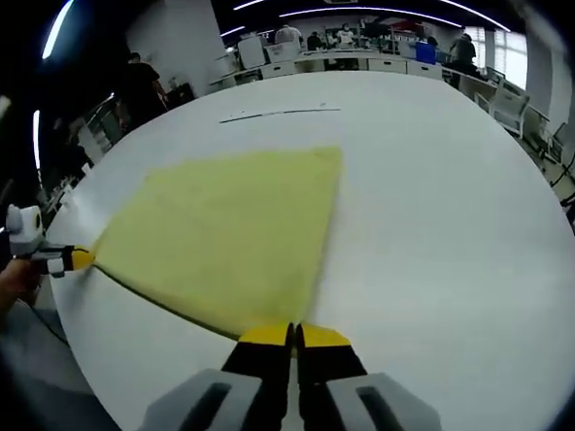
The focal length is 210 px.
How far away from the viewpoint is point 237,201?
0.209m

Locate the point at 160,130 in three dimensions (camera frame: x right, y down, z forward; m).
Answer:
(-0.535, -0.368, 0.694)

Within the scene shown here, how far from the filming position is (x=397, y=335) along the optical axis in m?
0.099

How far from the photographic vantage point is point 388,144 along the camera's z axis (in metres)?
0.245

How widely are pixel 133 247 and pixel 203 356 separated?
0.172 m

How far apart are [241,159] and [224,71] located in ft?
8.121

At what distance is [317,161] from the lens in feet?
0.763

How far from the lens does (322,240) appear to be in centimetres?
15.9

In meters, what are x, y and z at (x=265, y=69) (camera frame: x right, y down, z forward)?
(-0.244, -1.626, 1.841)

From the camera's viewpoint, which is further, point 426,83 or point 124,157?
point 124,157

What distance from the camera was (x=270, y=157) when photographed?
0.852 ft

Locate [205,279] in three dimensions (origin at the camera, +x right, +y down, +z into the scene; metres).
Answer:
(-0.066, 0.051, 0.150)

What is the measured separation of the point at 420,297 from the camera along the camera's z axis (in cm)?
11.1

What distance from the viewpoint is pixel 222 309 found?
0.130 m

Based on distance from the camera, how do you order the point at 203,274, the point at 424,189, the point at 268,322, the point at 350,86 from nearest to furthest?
the point at 268,322
the point at 203,274
the point at 424,189
the point at 350,86

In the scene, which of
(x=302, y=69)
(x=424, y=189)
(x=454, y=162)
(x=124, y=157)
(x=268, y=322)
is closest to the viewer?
(x=268, y=322)

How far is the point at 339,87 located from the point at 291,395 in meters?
0.652

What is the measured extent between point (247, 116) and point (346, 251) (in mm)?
418

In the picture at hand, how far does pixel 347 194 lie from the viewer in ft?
0.631

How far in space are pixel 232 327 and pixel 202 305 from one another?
1.25 inches

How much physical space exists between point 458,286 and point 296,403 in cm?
13.6

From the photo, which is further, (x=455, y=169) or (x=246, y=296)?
(x=455, y=169)
